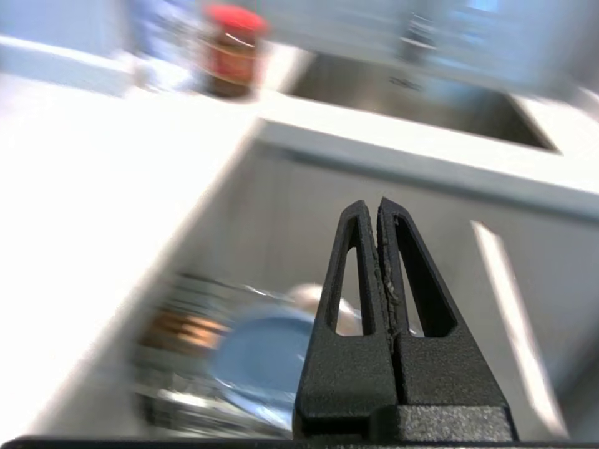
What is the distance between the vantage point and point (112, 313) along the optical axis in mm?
288

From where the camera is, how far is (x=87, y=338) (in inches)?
10.64

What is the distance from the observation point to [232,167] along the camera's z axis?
48.7 cm

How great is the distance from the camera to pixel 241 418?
0.602 metres

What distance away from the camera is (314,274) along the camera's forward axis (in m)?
0.762

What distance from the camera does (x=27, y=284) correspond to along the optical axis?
0.966ft
